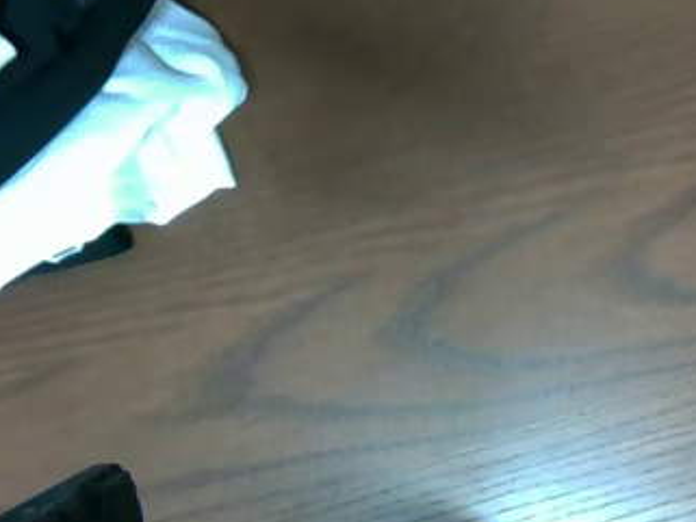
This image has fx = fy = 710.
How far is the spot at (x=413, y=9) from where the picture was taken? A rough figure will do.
Around 35 centimeters.
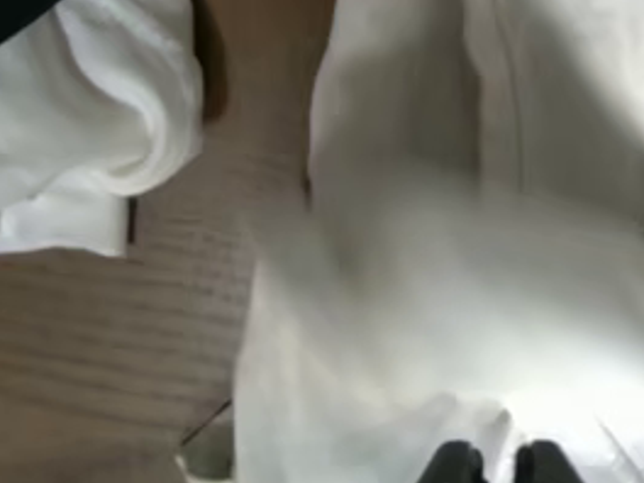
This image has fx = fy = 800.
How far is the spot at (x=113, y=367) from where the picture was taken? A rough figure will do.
Around 26 centimeters.
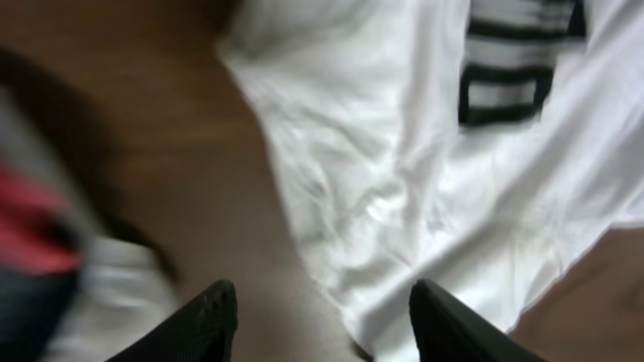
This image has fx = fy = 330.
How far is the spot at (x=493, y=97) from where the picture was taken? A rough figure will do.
Around 23 centimeters.
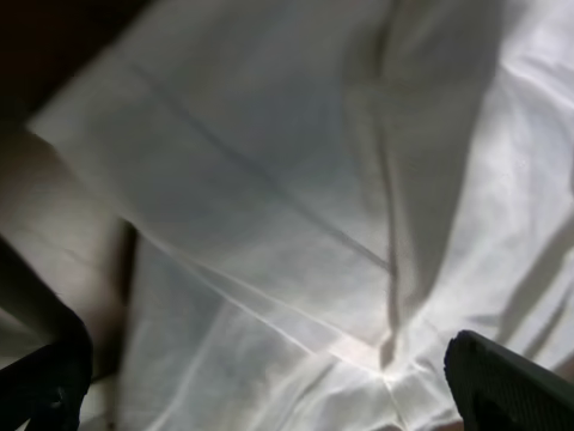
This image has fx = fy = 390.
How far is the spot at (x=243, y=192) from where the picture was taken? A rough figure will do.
Around 9 centimeters.
